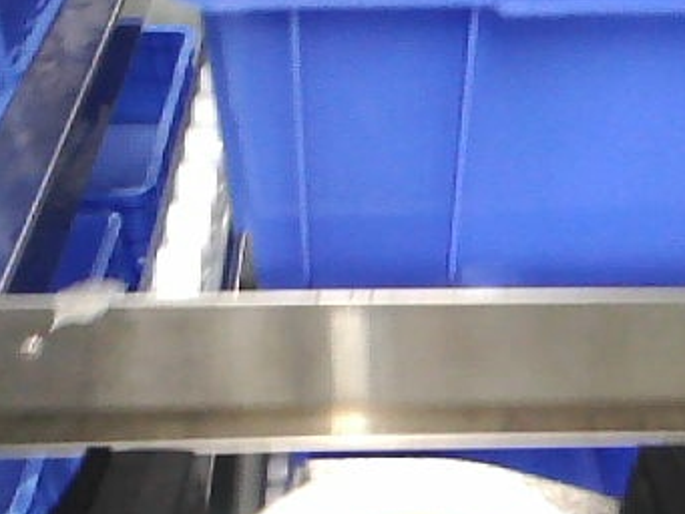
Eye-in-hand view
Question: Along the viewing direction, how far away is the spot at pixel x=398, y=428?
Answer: Roughly 18.5 in from the viewpoint.

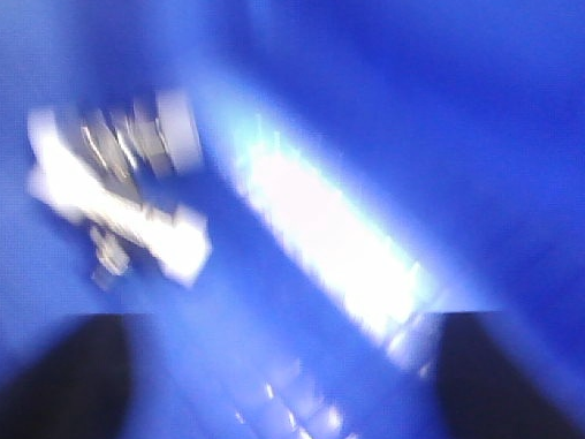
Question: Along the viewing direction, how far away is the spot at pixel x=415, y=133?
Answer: Roughly 14.8 in from the viewpoint.

